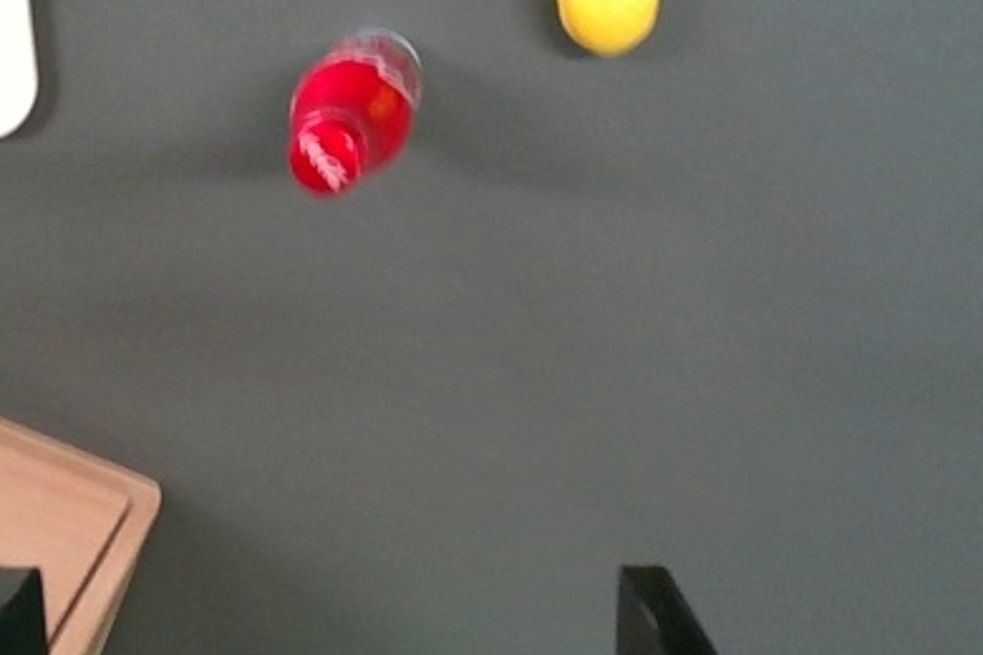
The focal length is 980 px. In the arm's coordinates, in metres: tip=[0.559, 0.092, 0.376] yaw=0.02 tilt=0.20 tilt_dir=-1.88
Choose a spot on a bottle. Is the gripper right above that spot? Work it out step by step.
Bottle: at (356, 99)
Going straight down, the gripper lands at: (411, 122)
Gap right in the image ~ -0.017 m
Gap up in the image ~ 0.033 m
Image right, in the arm's axes = (cos(yaw), sin(yaw)) = (cos(0.02), sin(0.02)) = (1.000, 0.020)
Image up, in the arm's axes = (-sin(yaw), cos(yaw)) = (-0.020, 1.000)
Move = gap right * image right + gap up * image up = -0.017 * (1.000, 0.020) + 0.033 * (-0.020, 1.000) = (-0.018, 0.033) m
Target = tip + move = (0.559, 0.092) + (-0.018, 0.033) = (0.541, 0.125) m
Distance to move = sqrt((-0.018)**2 + 0.033**2) = 0.038 m
Lined up (within 0.02 m)? 0.038 >= 0.02, so no
